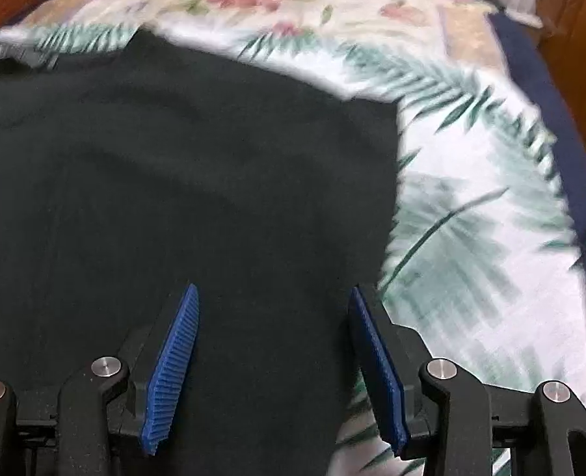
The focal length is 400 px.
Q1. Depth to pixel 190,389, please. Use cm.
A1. Somewhere near 11.8 cm.

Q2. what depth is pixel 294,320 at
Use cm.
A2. I'd say 13.4 cm.

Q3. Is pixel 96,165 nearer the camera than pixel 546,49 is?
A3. yes

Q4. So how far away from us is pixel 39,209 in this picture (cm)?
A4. 16.2 cm from the camera.

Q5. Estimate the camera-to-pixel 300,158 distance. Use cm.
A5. Somewhere near 18.2 cm.

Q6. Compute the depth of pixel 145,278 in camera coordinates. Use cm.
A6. The camera is 14.5 cm from pixel 145,278.

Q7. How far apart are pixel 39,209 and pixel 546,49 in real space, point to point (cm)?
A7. Best guess: 208.4 cm.

